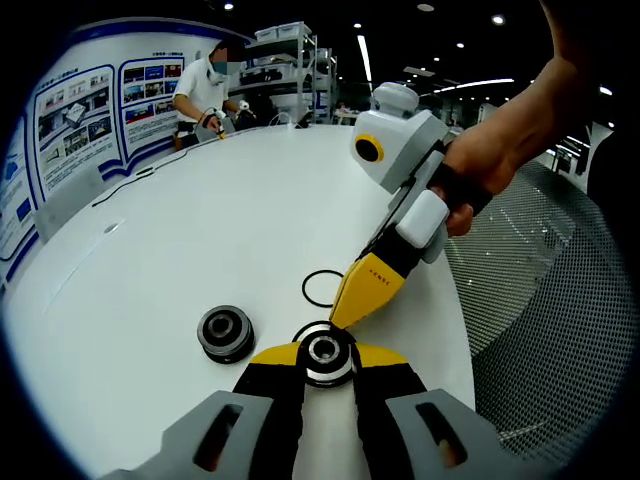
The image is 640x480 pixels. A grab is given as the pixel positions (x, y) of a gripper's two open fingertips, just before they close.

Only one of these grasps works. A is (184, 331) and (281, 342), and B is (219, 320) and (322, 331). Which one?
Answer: A

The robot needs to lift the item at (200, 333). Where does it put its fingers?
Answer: [[194, 359], [260, 315]]

